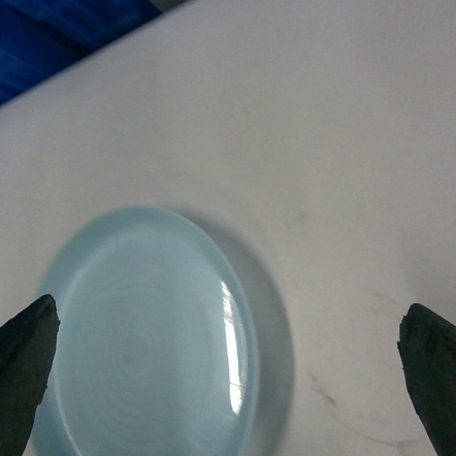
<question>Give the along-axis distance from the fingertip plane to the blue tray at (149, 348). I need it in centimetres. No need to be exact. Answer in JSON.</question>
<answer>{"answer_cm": 10}</answer>
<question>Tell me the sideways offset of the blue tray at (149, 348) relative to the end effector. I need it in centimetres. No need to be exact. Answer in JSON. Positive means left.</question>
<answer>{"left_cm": 4}</answer>
